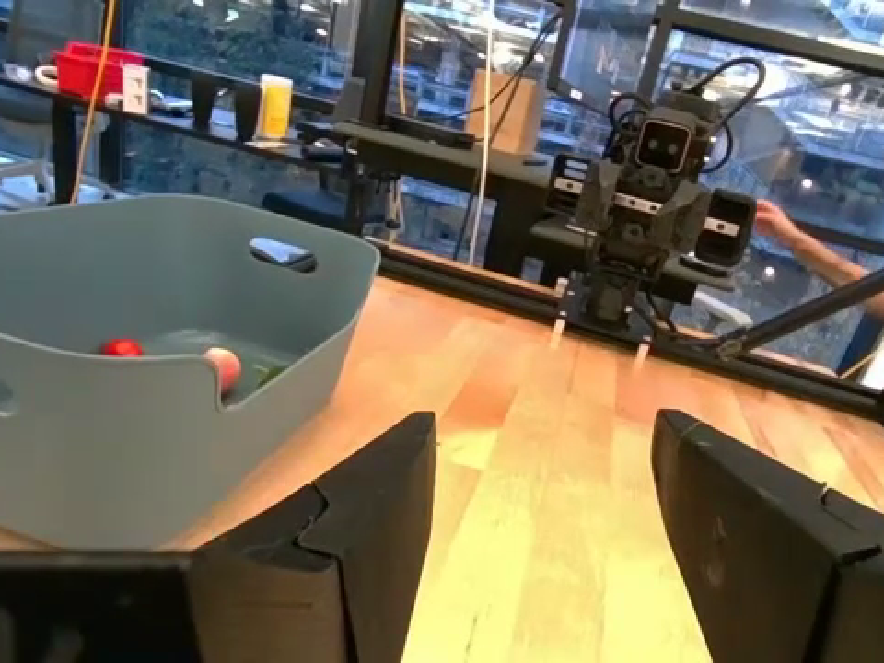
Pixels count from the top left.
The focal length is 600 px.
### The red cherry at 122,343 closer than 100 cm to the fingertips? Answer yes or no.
Yes.

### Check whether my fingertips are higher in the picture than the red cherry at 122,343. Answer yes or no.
No.

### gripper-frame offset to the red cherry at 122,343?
Left: 27.0 cm, down: 9.4 cm and forward: 30.2 cm.

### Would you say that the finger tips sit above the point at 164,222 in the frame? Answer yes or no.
No.

